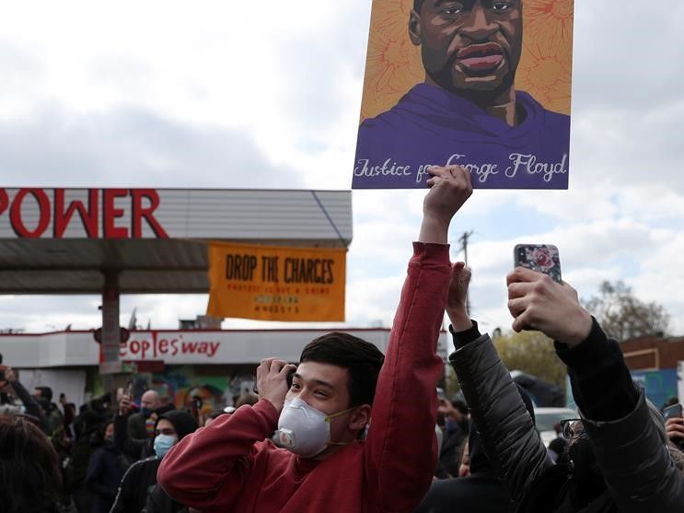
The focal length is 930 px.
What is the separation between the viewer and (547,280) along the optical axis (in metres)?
1.98

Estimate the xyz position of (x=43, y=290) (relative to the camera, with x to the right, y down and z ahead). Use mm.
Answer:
(-7813, 892, 24118)

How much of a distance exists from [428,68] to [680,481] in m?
1.41

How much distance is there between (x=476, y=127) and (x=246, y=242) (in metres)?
14.7

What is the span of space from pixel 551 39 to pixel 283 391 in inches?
53.1

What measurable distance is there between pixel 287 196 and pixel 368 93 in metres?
14.1

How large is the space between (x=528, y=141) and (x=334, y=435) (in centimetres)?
104

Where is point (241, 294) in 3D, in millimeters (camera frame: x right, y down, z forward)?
(-1379, 519, 12721)

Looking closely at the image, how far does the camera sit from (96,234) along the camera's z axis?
1625 cm

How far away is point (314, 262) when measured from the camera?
1319 cm

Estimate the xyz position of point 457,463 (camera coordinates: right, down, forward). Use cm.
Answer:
(127, 227, 1020)

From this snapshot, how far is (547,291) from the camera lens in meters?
1.95

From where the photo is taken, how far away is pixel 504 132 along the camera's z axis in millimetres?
2802

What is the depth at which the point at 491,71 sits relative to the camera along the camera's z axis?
288cm

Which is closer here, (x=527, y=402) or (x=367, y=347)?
(x=367, y=347)

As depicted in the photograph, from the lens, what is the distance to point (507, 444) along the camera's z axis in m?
3.03

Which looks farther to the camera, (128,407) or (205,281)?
(205,281)

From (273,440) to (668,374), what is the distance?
90.6ft

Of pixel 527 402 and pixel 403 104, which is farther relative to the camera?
pixel 527 402

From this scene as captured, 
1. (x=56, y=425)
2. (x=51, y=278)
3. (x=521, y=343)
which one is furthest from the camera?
(x=521, y=343)

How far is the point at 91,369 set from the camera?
39003 millimetres

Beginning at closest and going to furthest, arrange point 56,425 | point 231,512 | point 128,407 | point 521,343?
1. point 231,512
2. point 128,407
3. point 56,425
4. point 521,343

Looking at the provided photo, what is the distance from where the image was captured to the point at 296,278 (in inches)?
512
